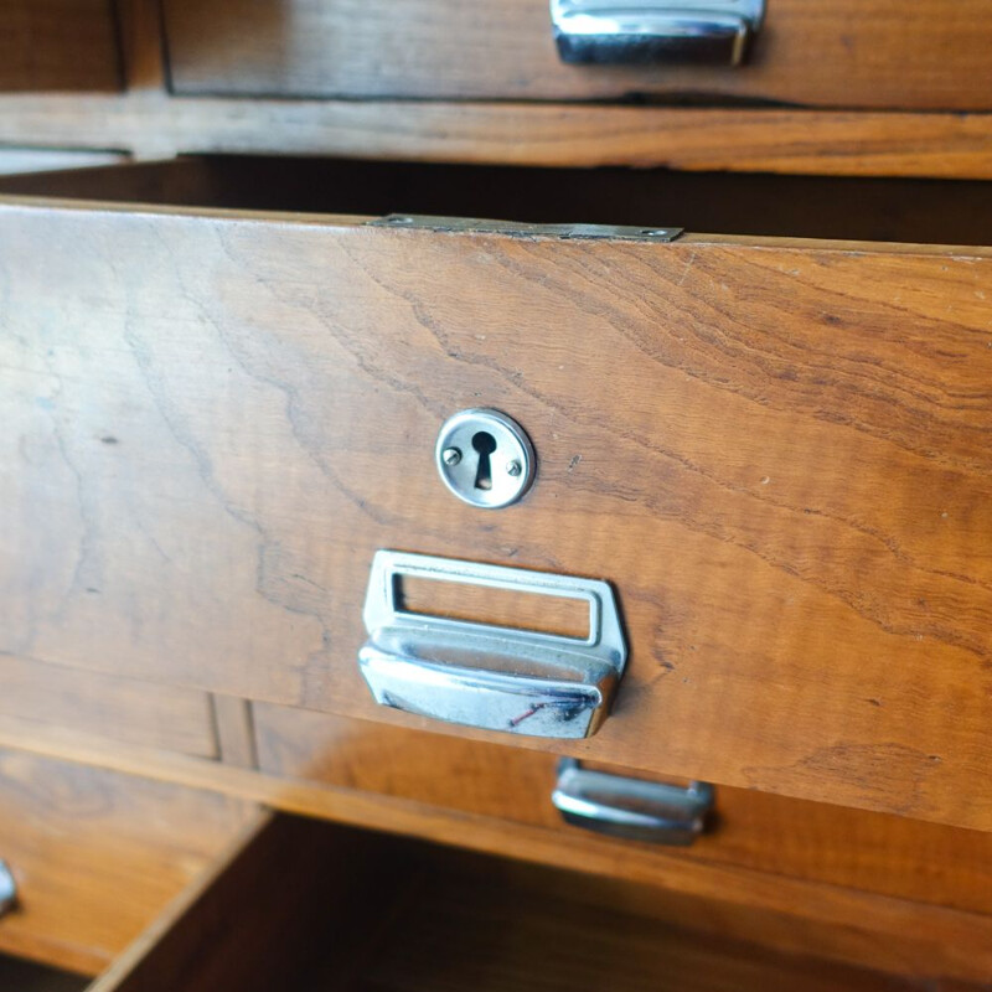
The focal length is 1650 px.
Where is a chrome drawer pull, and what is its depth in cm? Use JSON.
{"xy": [490, 652], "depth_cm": 44.1}
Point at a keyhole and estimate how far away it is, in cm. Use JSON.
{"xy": [484, 458], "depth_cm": 42.1}
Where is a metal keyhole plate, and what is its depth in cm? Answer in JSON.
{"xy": [485, 458], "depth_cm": 42.1}
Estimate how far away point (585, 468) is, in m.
0.414
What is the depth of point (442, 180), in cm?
63.1
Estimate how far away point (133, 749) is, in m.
0.578
